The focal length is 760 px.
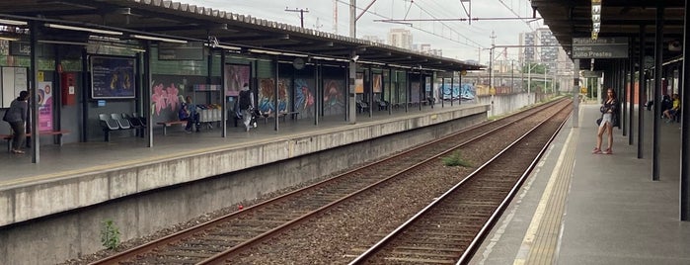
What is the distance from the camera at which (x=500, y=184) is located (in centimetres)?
1698

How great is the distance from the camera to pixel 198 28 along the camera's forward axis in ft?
49.8

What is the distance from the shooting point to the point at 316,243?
10.8 meters

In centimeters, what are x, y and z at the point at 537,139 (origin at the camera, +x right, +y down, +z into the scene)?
(787, 30, 3097)

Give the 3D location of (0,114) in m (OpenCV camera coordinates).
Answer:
(-6.29, -0.33, 13.83)

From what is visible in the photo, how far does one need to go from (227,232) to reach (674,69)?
33380mm

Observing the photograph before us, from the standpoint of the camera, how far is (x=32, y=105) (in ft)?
37.7

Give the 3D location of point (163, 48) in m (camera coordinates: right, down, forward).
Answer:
(-3.92, -1.80, 16.38)

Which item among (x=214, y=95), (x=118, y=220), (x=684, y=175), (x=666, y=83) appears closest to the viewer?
(x=684, y=175)

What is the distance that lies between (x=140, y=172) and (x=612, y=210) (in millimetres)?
6947

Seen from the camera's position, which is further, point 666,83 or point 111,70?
point 666,83

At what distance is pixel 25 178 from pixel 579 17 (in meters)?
12.8

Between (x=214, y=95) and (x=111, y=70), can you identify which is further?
(x=214, y=95)

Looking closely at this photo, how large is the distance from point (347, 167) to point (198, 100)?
481 cm

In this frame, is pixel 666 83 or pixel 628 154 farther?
pixel 666 83

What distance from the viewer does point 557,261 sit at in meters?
7.43

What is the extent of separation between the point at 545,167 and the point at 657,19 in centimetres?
562

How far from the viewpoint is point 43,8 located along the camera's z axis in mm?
12125

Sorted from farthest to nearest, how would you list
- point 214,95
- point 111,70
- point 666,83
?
point 666,83 > point 214,95 > point 111,70

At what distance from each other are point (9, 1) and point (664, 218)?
9595 millimetres

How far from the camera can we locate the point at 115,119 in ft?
56.7

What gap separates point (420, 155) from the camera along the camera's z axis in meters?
25.1

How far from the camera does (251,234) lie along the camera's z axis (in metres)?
11.5
